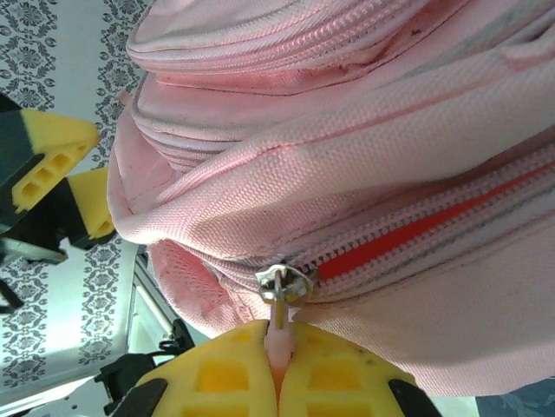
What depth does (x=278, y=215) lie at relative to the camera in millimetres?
88

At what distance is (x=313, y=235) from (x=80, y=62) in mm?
633

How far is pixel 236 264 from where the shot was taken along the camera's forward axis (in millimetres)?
96

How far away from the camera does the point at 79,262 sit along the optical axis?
0.686m

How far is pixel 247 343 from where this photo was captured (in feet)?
0.253

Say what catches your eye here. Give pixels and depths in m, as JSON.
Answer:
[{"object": "zip slider", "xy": [282, 285], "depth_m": 0.082}]

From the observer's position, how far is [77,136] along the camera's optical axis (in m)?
0.205

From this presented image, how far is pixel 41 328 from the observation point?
27.03 inches

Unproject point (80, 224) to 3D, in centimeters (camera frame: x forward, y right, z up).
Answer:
(26.0, -15.2, -0.9)

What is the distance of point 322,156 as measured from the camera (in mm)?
77

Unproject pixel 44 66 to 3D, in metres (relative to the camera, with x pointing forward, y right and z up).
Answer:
(0.533, -0.368, 0.230)

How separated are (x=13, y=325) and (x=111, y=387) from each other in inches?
14.11

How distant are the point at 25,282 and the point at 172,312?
0.282 m

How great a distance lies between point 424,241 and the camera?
3.26 inches

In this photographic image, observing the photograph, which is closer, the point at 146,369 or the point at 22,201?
the point at 22,201

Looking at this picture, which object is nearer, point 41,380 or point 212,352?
point 212,352

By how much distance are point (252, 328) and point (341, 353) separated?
2.3 centimetres

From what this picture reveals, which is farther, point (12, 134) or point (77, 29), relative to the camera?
point (77, 29)
